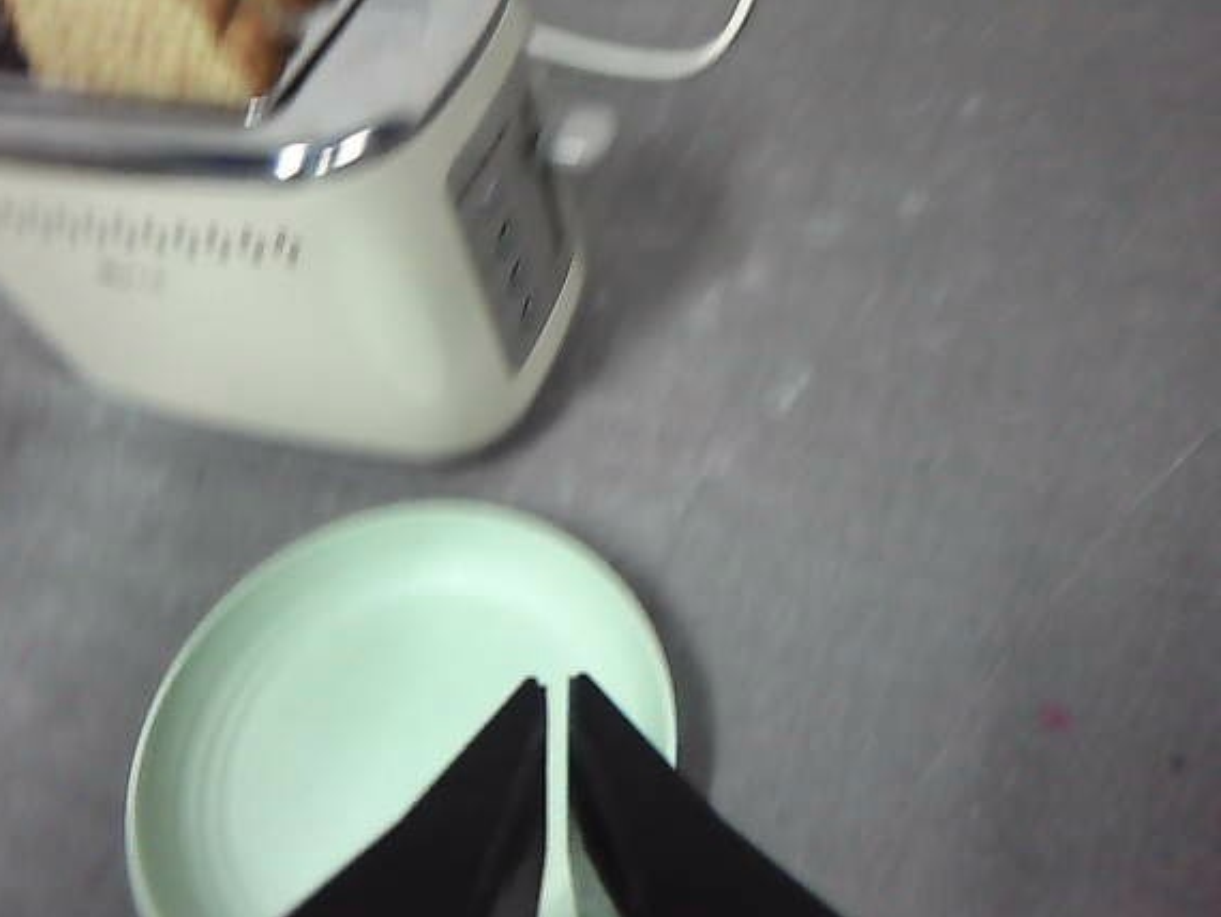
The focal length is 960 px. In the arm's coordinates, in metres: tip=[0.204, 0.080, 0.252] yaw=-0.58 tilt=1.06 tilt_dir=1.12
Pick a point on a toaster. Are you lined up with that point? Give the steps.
Toaster: pixel (337, 262)
Going straight down, the gripper lands: below the image
Error right in the image ≈ -0.093 m
Error up in the image ≈ 0.206 m
Image right, in the arm's axes = (cos(yaw), sin(yaw)) = (cos(-0.58), sin(-0.58)) = (0.836, -0.548)
Image up, in the arm's axes = (-sin(yaw), cos(yaw)) = (0.548, 0.836)
Move = error right × image right + error up × image up = -0.093 × (0.836, -0.548) + 0.206 × (0.548, 0.836) = (0.035, 0.223) m
Target = tip + move = (0.204, 0.080) + (0.035, 0.223) = (0.239, 0.303) m
Distance to move = √(0.035² + 0.223²) = 0.226 m
Lined up (within 0.02 m)? 0.226 ≥ 0.02, so no
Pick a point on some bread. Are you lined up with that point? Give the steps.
Bread: pixel (161, 31)
Going straight down, the gripper lands: below the image
Error right in the image ≈ -0.139 m
Error up in the image ≈ 0.264 m
Image right, in the arm's axes = (cos(yaw), sin(yaw)) = (cos(-0.58), sin(-0.58)) = (0.836, -0.548)
Image up, in the arm's axes = (-sin(yaw), cos(yaw)) = (0.548, 0.836)
Move = error right × image right + error up × image up = -0.139 × (0.836, -0.548) + 0.264 × (0.548, 0.836) = (0.028, 0.297) m
Target = tip + move = (0.204, 0.080) + (0.028, 0.297) = (0.232, 0.377) m
Distance to move = √(0.028² + 0.297²) = 0.298 m
Lined up (within 0.02 m)? 0.298 ≥ 0.02, so no
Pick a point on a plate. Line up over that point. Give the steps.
Plate: pixel (356, 658)
Going straight down, the gripper lands: below the image
Error right in the image ≈ -0.129 m
Error up in the image ≈ 0.132 m
Image right, in the arm's axes = (cos(yaw), sin(yaw)) = (cos(-0.58), sin(-0.58)) = (0.836, -0.548)
Image up, in the arm's axes = (-sin(yaw), cos(yaw)) = (0.548, 0.836)
Move = error right × image right + error up × image up = -0.129 × (0.836, -0.548) + 0.132 × (0.548, 0.836) = (-0.036, 0.181) m
Target = tip + move = (0.204, 0.080) + (-0.036, 0.181) = (0.168, 0.261) m
Distance to move = √((-0.036)² + 0.181²) = 0.185 m
Lined up before the move (within 0.02 m)? 0.185 ≥ 0.02, so no
